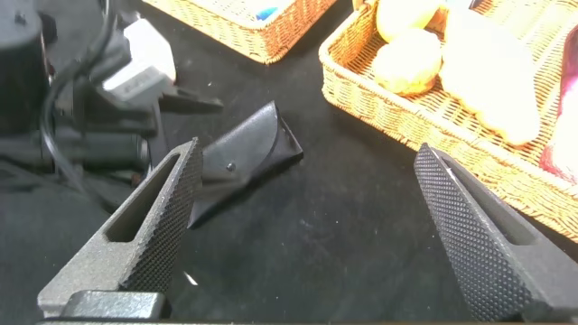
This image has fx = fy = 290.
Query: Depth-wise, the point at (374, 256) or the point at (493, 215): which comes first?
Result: The point at (493, 215)
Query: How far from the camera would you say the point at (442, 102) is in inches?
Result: 13.7 in
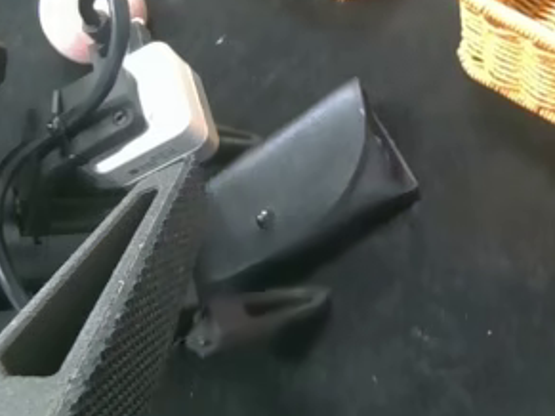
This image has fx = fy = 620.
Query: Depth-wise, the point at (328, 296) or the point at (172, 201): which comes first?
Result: The point at (172, 201)
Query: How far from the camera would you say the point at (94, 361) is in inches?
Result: 3.4 in
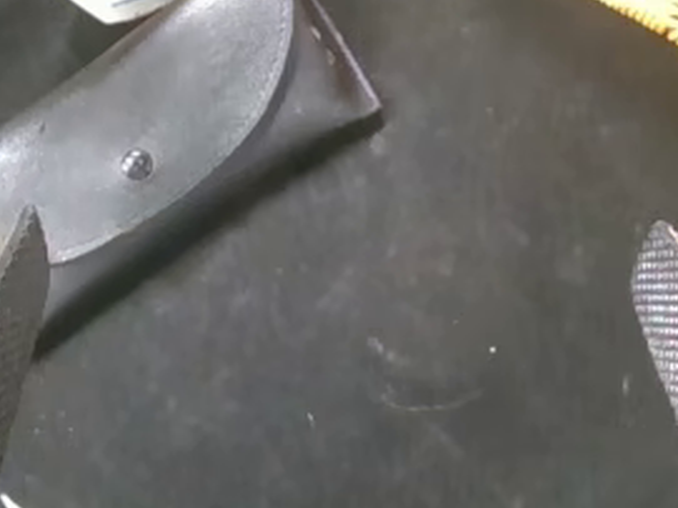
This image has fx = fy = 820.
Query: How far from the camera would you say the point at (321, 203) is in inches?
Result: 11.2 in
